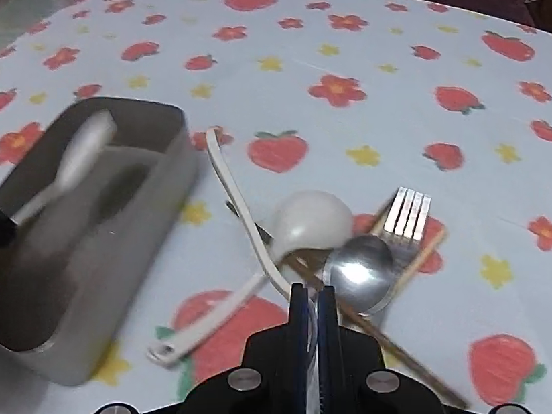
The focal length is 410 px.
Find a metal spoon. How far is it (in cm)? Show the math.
Location: (360, 270)
Opposite edges: (341, 246), (388, 302)
Size in pixels = √((388 - 341)² + (302 - 246)²) = 73 px
True size ≈ 4.5 cm
Depth = focal length × true size / size in pixels = 410 × 4.5 / 73 = 25.3 cm
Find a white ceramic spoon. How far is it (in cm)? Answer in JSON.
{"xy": [312, 218], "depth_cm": 27.0}
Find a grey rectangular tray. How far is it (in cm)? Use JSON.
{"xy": [55, 294], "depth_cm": 24.0}
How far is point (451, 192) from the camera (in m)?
0.316
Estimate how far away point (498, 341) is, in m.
0.232
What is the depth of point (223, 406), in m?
0.070
